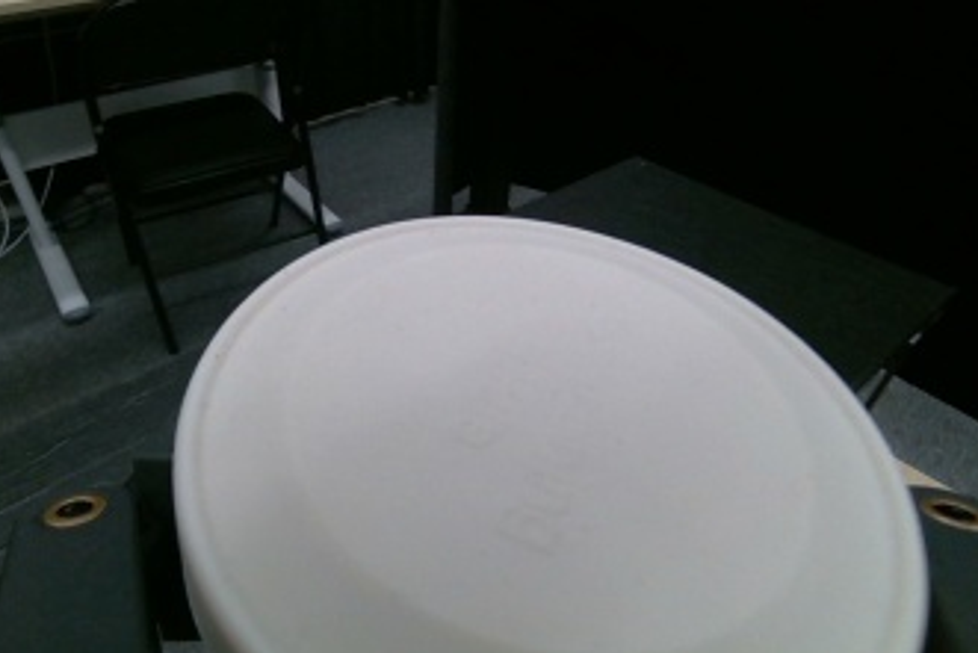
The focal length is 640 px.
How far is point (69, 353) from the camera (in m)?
1.571
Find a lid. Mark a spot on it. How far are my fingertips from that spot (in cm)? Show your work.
Where the fingertips would meet: at (471, 397), depth ~ 11.4 cm
Lid: at (545, 494), depth ~ 6.8 cm
Forward = object depth - fingertip depth = 6.8 - 11.4 = -4.6 cm
Right of the fingertips ~ 0.4 cm
Down from the fingertips ~ 0.7 cm
Distance = sqrt(forward**2 + right**2 + down**2) = sqrt((-4.6)**2 + 0.4**2 + 0.7**2) = 4.7 cm
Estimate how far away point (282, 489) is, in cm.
6.8
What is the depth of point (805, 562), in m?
0.063
